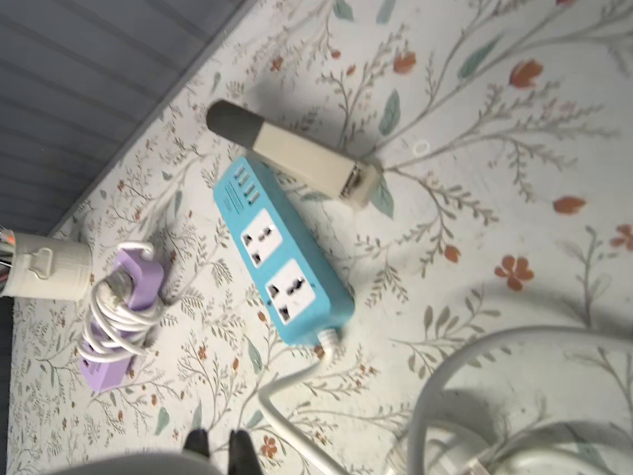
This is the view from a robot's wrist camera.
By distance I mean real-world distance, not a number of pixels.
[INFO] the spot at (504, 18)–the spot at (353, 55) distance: 9.9 cm
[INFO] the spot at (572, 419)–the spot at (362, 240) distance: 13.8 cm
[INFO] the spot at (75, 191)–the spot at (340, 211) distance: 55.4 cm
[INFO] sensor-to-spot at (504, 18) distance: 25.8 cm
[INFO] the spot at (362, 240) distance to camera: 28.6 cm
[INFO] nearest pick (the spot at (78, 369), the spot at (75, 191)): The spot at (78, 369)
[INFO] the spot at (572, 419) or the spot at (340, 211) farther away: The spot at (340, 211)
